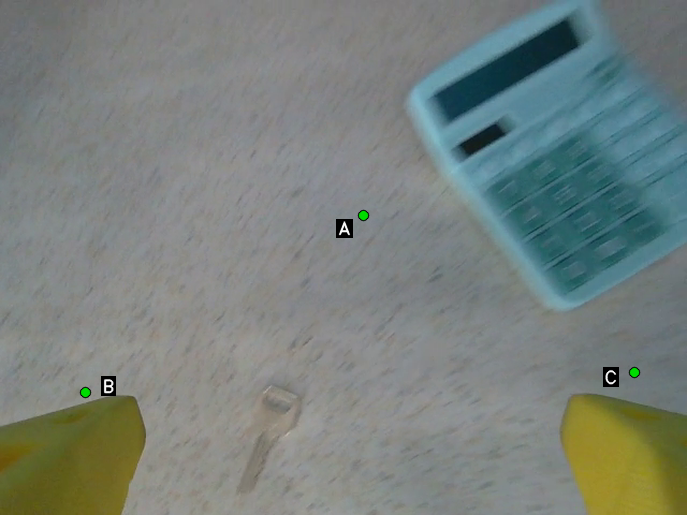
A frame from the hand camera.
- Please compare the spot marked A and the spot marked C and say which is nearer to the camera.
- the spot marked C
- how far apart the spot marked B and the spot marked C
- approx. 29.1 cm
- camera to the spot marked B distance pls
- approx. 24.1 cm
